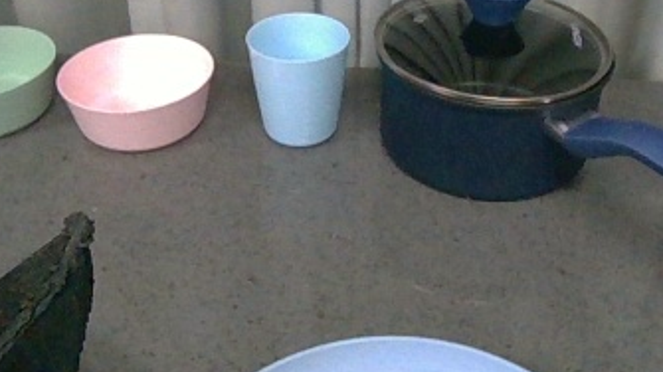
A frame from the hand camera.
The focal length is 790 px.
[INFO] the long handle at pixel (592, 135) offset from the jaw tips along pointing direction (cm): 31.0
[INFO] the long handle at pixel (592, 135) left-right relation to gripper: right
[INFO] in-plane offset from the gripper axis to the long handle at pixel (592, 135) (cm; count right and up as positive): 13.5, -19.3
